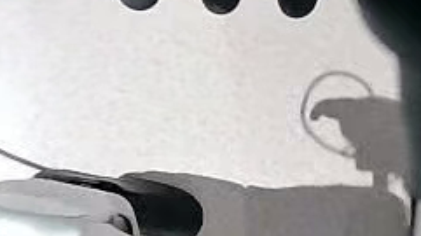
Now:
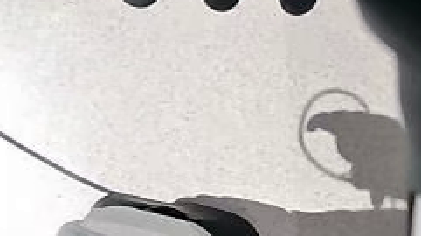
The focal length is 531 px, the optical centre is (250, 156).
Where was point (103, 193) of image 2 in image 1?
[37, 170]
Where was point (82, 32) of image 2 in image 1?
[7, 7]
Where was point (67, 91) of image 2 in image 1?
out of view
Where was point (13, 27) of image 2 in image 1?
out of view
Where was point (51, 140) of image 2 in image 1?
out of view
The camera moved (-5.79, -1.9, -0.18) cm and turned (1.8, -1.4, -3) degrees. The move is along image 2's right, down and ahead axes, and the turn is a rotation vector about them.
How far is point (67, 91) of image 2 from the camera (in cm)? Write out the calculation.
In image 1: out of view, so can't triangulate
Depth: about 63.0 cm
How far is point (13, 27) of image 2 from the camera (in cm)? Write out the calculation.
In image 1: out of view, so can't triangulate
Depth: about 62.4 cm
